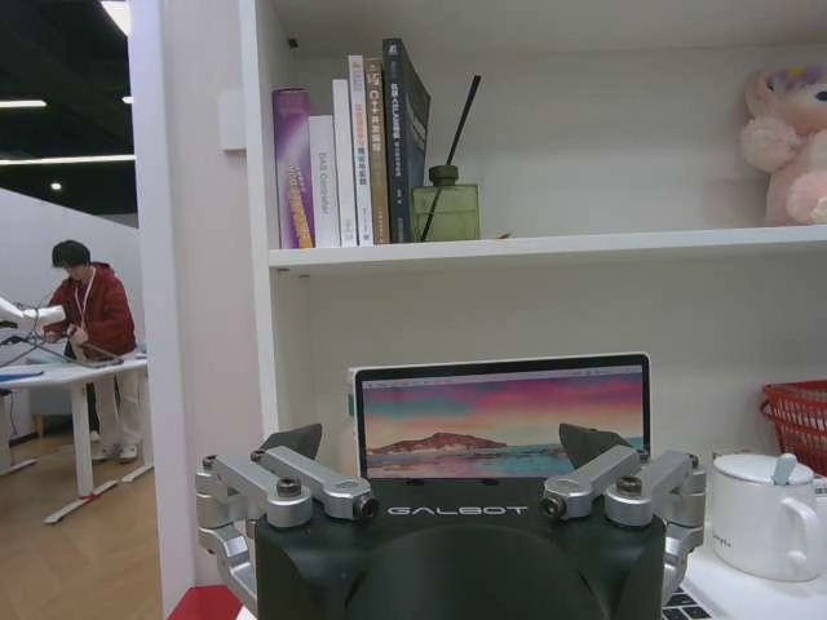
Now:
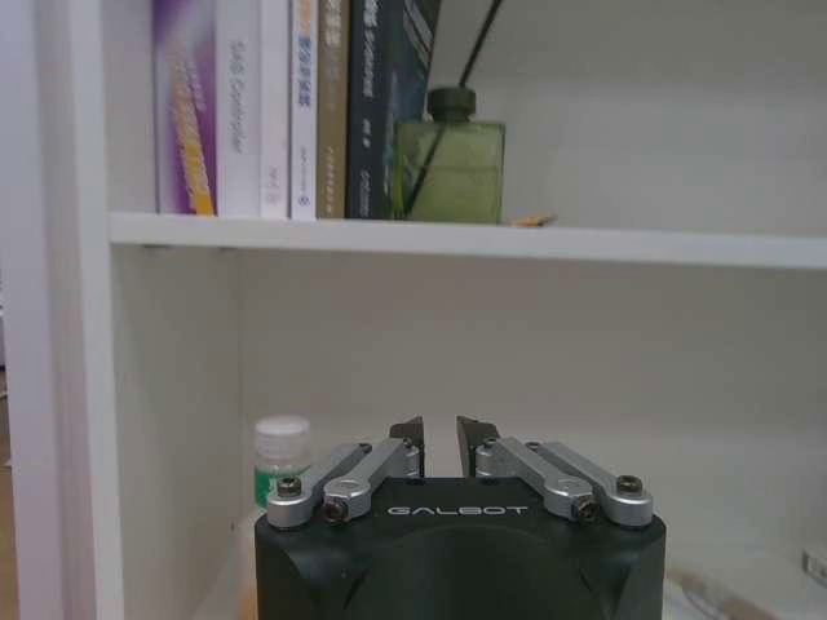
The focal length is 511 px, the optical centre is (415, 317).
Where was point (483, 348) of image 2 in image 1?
[478, 331]
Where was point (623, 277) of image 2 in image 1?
[567, 275]
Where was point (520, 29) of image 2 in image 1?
[480, 122]
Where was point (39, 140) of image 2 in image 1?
[170, 218]
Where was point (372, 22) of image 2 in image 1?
[397, 136]
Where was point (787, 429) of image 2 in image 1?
[694, 370]
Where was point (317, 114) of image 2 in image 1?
[370, 188]
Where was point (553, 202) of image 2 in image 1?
[514, 229]
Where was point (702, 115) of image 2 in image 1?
[605, 165]
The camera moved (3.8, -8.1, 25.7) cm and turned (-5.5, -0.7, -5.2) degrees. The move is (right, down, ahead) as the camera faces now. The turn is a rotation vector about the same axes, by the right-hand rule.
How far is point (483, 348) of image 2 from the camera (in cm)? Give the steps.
In image 1: (478, 331)
Lens distortion: small
Corrected for the turn = (478, 331) rotated by (5.5, 0.7, 5.2) degrees = (485, 288)
Shift in y = 288 - 348 = -60 px
Pixels from centre = 288 - 317 = -29 px
Depth = (focal length * move down - pixels from centre * move ahead) / shift = (511 * (-8.1) - (-29) * 25.7) / (-60) = (-4139.1 - (-745.3)) / (-60) = -3393.8 / (-60) = 56.6 cm
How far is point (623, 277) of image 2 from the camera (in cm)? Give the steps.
In image 1: (567, 275)
Lens distortion: small
Corrected for the turn = (567, 275) rotated by (5.5, 0.7, 5.2) degrees = (581, 239)
Shift in x = 581 - 623 = -42 px
Pixels from centre = 581 - 415 = 166 px
Depth = (focal length * move right - pixels from centre * move ahead) / shift = (511 * 3.8 - 166 * 25.7) / (-42) = (1941.8 - 4266.2) / (-42) = -2324.4 / (-42) = 55.3 cm
